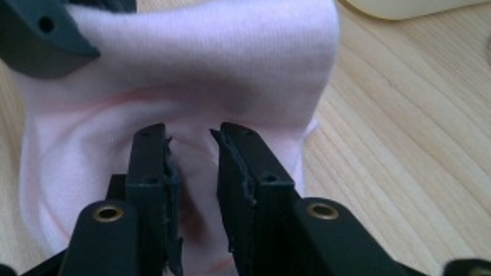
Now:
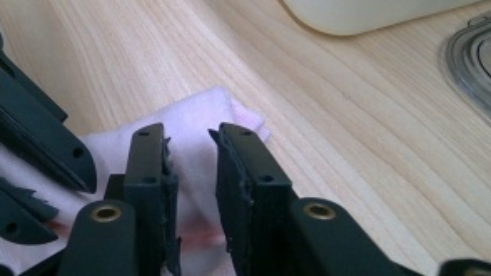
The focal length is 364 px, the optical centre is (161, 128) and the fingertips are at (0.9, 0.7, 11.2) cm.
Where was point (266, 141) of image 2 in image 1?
[308, 129]
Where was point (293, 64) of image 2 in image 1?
[337, 47]
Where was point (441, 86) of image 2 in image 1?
[490, 80]
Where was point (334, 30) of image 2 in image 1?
[381, 14]
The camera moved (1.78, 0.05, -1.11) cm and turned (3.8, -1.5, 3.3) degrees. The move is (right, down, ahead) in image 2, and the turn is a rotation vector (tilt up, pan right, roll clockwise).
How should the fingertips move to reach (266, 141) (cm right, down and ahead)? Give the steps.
Match in image 1: (308, 129)
Lens distortion: small
With the camera's turn undone = (308, 129) rotated by (-3.8, 1.5, -3.3) degrees = (320, 144)
Parallax in x = 320 − 266 = 54 px
Pixels from centre = 320 − 161 = 159 px
Depth = (focal length × move right − pixels from centre × move ahead) / parallax = (364 × 1.78 − 159 × (-1.11)) / 54 = (647.92 − (-176.49)) / 54 = 824.41 / 54 = 15.3 cm
Right of the camera = (x − centre x) × depth / focal length = (266 − 161) × 15.3 / 364 = 4.4 cm
Down from the camera = (y − centre y) × depth / focal length = (141 − 128) × 15.3 / 364 = 0.5 cm
Offset = (right, down, depth) − fingertips = (4.4, 0.5, 15.3) − (0.9, 0.7, 11.2) = (3.5, -0.2, 4.1) cm
Between the fingers? no
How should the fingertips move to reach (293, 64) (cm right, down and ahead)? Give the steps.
Match in image 1: (337, 47)
Lens distortion: small
With the camera's turn undone = (337, 47) rotated by (-3.8, 1.5, -3.3) degrees = (342, 61)
Parallax in x = 342 − 293 = 49 px
Pixels from centre = 342 − 161 = 181 px
Depth = (focal length × move right − pixels from centre × move ahead) / parallax = (364 × 1.78 − 181 × (-1.11)) / 49 = (647.92 − (-200.91)) / 49 = 848.83 / 49 = 17.3 cm
Right of the camera = (x − centre x) × depth / focal length = (293 − 161) × 17.3 / 364 = 6.3 cm
Down from the camera = (y − centre y) × depth / focal length = (64 − 128) × 17.3 / 364 = -3.0 cm
Offset = (right, down, depth) − fingertips = (6.3, -3.0, 17.3) − (0.9, 0.7, 11.2) = (5.4, -3.7, 6.1) cm
Between the fingers? no
